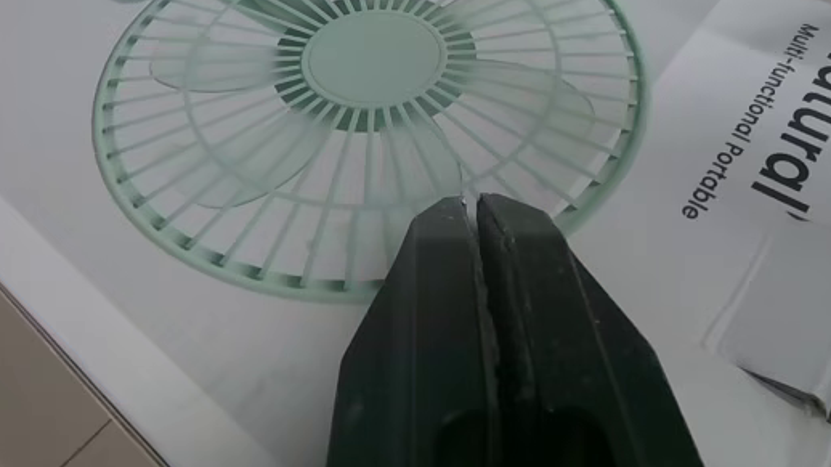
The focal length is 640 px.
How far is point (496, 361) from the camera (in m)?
0.066
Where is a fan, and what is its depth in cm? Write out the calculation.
Pixel: (342, 74)
Endpoints: (110, 186), (619, 12)
Size in pixels = √((619 - 110)² + (186 - 12)²) = 538 px
Physical size ≈ 10.8 cm
Depth = focal length × physical size / size in pixels = 640 × 10.8 / 538 = 12.8 cm
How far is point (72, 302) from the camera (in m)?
0.097
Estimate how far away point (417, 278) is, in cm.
7.4
